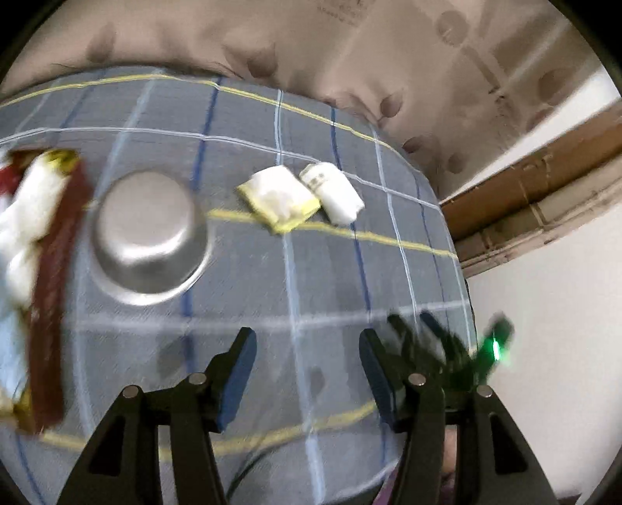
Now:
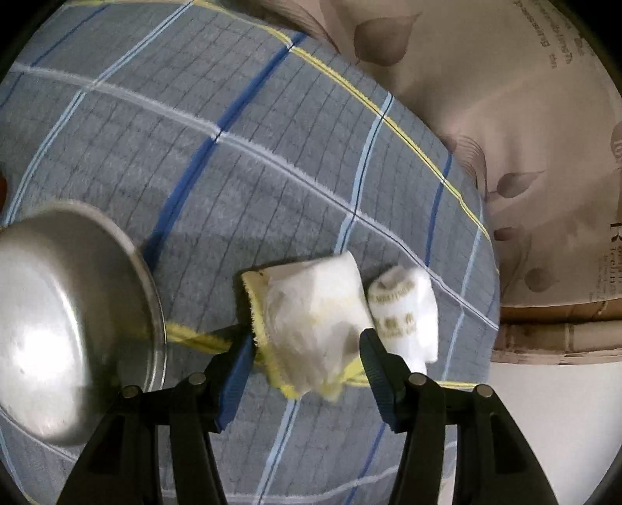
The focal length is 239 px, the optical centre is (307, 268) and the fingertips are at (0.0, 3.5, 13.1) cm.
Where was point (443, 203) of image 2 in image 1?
[339, 135]
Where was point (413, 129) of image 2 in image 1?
[301, 103]
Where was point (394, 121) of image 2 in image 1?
[287, 103]
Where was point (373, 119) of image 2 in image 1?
[274, 107]
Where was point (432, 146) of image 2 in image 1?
[317, 107]
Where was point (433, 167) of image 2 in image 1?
[322, 118]
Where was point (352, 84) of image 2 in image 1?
[256, 94]
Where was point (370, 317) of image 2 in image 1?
[304, 185]
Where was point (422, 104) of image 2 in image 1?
[301, 87]
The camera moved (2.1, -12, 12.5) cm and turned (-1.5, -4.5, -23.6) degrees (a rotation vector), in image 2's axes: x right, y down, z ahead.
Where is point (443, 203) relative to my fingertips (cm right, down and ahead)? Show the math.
Match in image 1: (339, 135)
Lens distortion: too large to triangulate
Depth by eye ≈ 22.7 cm
Right of the camera ≈ 15.1 cm
Down from the camera ≈ -7.2 cm
Offset = (right, down, depth) - fingertips = (15.1, -7.2, 22.7) - (0.0, 3.5, 13.1) = (15.1, -10.7, 9.6) cm
Is that point where the fingertips would close? no
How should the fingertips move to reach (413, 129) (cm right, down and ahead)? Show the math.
Match in image 1: (301, 103)
Lens distortion: too large to triangulate
Depth by eye ≈ 19.9 cm
Right of the camera ≈ 10.9 cm
Down from the camera ≈ -14.3 cm
Offset = (right, down, depth) - fingertips = (10.9, -14.3, 19.9) - (0.0, 3.5, 13.1) = (10.9, -17.8, 6.8) cm
Is that point where the fingertips would close? no
